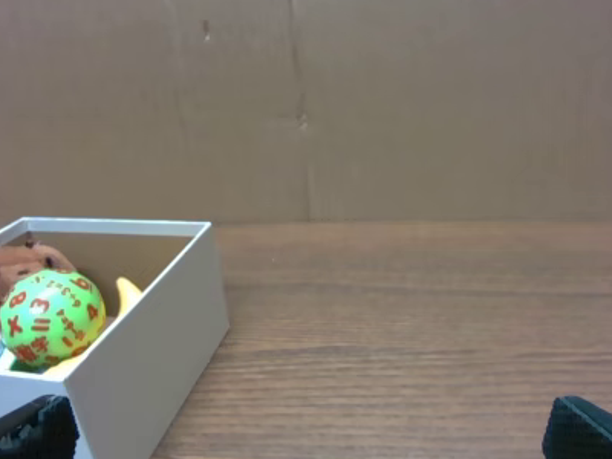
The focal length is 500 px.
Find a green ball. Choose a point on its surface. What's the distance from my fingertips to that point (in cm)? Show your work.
Where the fingertips would meet: pixel (302, 426), depth ≈ 9.5 cm
Green ball: pixel (51, 314), depth ≈ 31.2 cm
Ahead = object depth - fingertip depth = 31.2 - 9.5 = 21.7 cm
Right of the fingertips ≈ -15.9 cm
Down from the fingertips ≈ 1.0 cm
Distance = √(ahead² + right² + down²) = √(21.7² + (-15.9)² + 1.0²) = 26.9 cm
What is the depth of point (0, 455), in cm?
7.4
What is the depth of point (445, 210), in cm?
61.2
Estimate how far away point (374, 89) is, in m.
0.56
